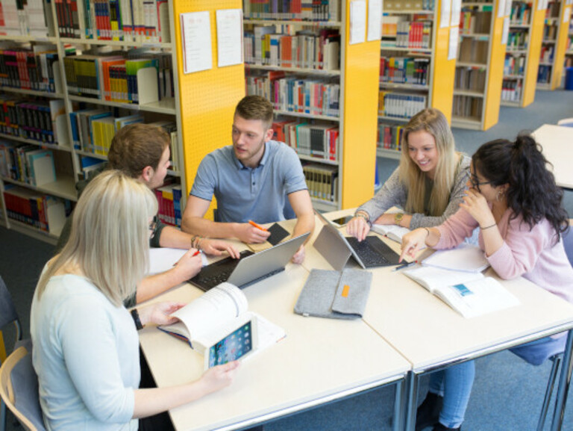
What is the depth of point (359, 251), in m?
2.162
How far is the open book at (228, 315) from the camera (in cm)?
167.3
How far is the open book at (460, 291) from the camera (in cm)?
187.7
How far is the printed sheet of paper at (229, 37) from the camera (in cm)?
330.5
